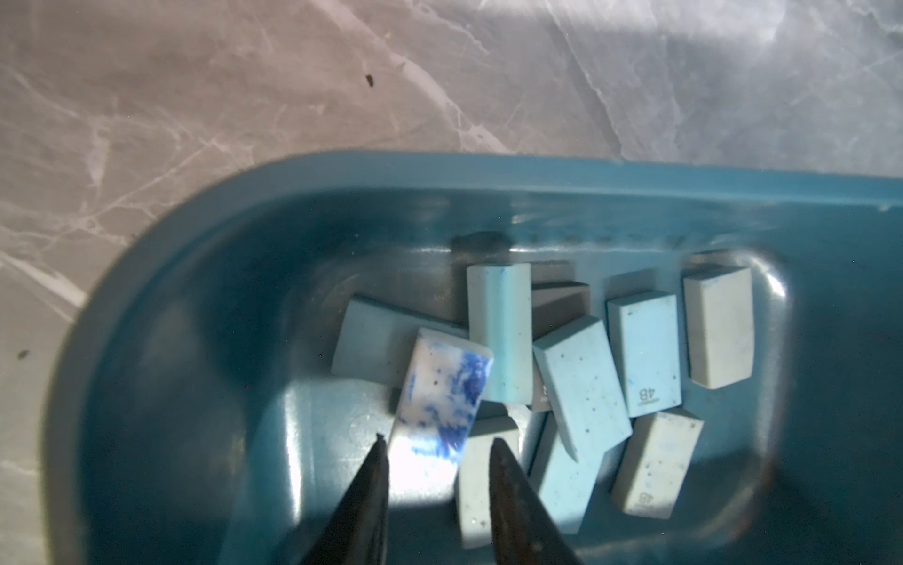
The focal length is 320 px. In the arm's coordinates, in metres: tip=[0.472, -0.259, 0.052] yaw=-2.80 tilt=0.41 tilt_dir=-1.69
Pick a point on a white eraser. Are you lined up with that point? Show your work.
White eraser: at (716, 291)
Going straight down, the gripper lands at: (434, 431)
Error right in the picture ≈ 0.117 m
Error up in the picture ≈ 0.041 m
Picture right, in the arm's axes = (cos(yaw), sin(yaw)) = (cos(-2.80), sin(-2.80)) = (-0.942, -0.335)
Picture up, in the arm's axes = (-sin(yaw), cos(yaw)) = (0.335, -0.942)
Move = error right · picture right + error up · picture up = 0.117 · (-0.942, -0.335) + 0.041 · (0.335, -0.942) = (-0.096, -0.078) m
Goal = tip + move = (0.472, -0.259) + (-0.096, -0.078) = (0.376, -0.337) m
Distance to move = √((-0.096)² + (-0.078)²) = 0.124 m
Lined up (within 0.02 m)? 0.124 ≥ 0.02, so no
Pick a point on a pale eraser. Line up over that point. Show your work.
Pale eraser: at (644, 336)
Going straight down, the gripper lands at: (434, 431)
Error right in the picture ≈ 0.084 m
Error up in the picture ≈ 0.025 m
Picture right, in the arm's axes = (cos(yaw), sin(yaw)) = (cos(-2.80), sin(-2.80)) = (-0.942, -0.335)
Picture up, in the arm's axes = (-sin(yaw), cos(yaw)) = (0.335, -0.942)
Move = error right · picture right + error up · picture up = 0.084 · (-0.942, -0.335) + 0.025 · (0.335, -0.942) = (-0.071, -0.052) m
Goal = tip + move = (0.472, -0.259) + (-0.071, -0.052) = (0.401, -0.311) m
Distance to move = √((-0.071)² + (-0.052)²) = 0.088 m
Already lined up (within 0.02 m)? 0.088 ≥ 0.02, so no
